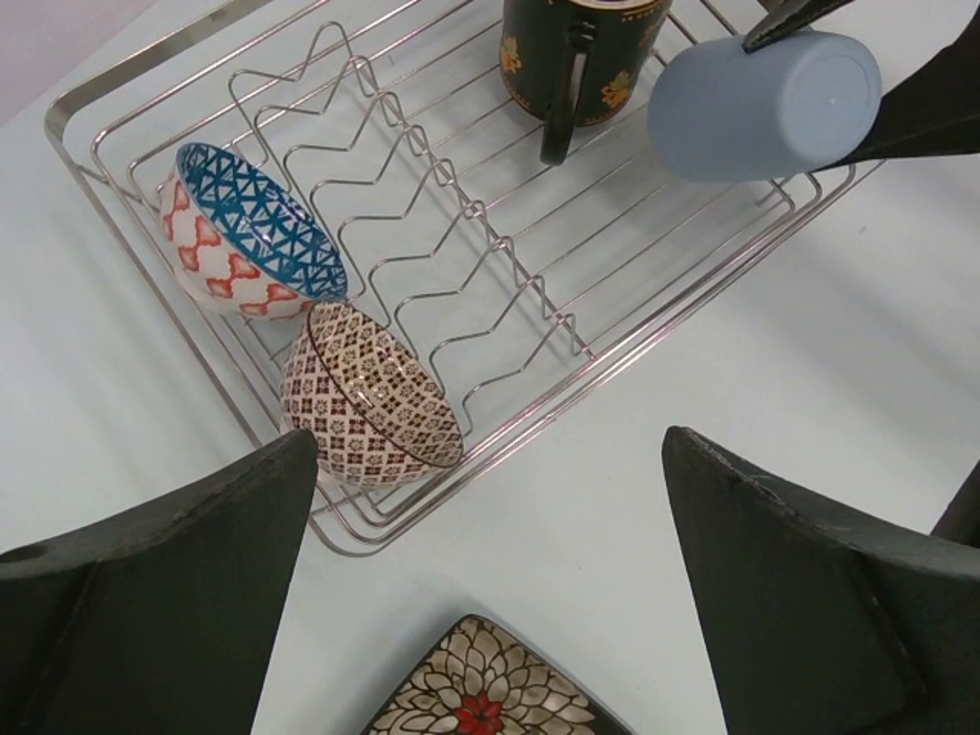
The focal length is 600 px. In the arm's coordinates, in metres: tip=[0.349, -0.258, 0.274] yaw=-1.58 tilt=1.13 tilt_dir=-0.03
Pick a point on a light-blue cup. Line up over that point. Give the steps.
Light-blue cup: pixel (781, 111)
Spot straight below the gripper: (479, 493)
Offset right in the image ≈ 0.135 m
Offset up in the image ≈ 0.158 m
Image right, in the arm's axes = (cos(yaw), sin(yaw)) = (cos(-1.58), sin(-1.58)) = (-0.009, -1.000)
Image up, in the arm's axes = (-sin(yaw), cos(yaw)) = (1.000, -0.009)
Move = offset right × image right + offset up × image up = 0.135 × (-0.009, -1.000) + 0.158 × (1.000, -0.009) = (0.157, -0.136) m
Target = tip + move = (0.349, -0.258) + (0.157, -0.136) = (0.506, -0.394) m
Length of the move = √(0.157² + (-0.136)²) = 0.208 m
Lined up already (within 0.02 m)? 0.208 ≥ 0.02, so no
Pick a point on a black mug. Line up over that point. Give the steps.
Black mug: pixel (573, 54)
Spot straight below the gripper: (479, 493)
Offset right in the image ≈ 0.054 m
Offset up in the image ≈ 0.241 m
Image right, in the arm's axes = (cos(yaw), sin(yaw)) = (cos(-1.58), sin(-1.58)) = (-0.009, -1.000)
Image up, in the arm's axes = (-sin(yaw), cos(yaw)) = (1.000, -0.009)
Move = offset right × image right + offset up × image up = 0.054 × (-0.009, -1.000) + 0.241 × (1.000, -0.009) = (0.241, -0.056) m
Target = tip + move = (0.349, -0.258) + (0.241, -0.056) = (0.590, -0.314) m
Length of the move = √(0.241² + (-0.056)²) = 0.247 m
Lined up already (within 0.02 m)? 0.247 ≥ 0.02, so no
